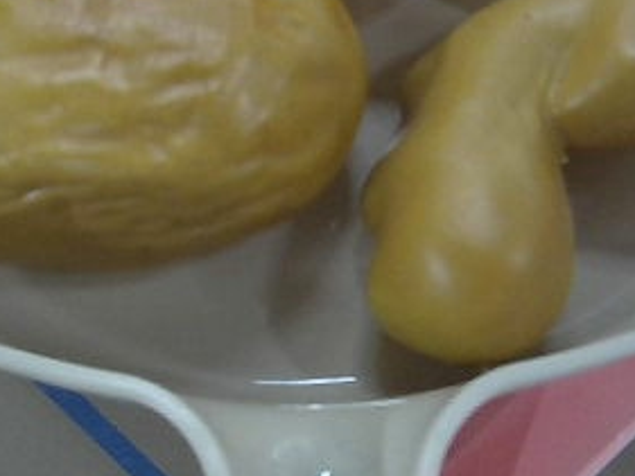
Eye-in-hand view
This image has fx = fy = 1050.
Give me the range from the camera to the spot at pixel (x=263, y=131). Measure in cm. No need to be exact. 19 cm
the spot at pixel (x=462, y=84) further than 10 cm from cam yep
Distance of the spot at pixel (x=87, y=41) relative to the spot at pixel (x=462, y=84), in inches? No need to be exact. 3 in
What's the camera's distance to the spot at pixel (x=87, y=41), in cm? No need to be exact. 19 cm
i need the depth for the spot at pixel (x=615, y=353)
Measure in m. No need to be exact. 0.17 m
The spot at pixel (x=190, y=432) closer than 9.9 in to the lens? yep
